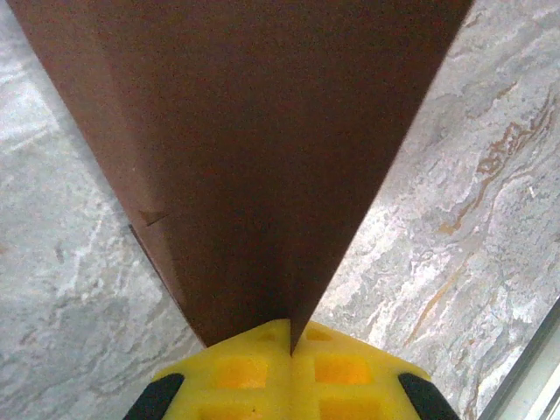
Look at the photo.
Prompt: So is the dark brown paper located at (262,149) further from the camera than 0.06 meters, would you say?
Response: yes

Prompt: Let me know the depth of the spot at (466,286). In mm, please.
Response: approx. 128 millimeters

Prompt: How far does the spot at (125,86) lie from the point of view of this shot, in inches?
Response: approx. 3 inches

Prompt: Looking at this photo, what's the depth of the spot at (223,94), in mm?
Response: approx. 78 millimeters

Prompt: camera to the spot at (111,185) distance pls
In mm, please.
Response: approx. 71 millimeters

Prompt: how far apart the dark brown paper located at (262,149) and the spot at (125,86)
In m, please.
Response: approx. 0.03 meters

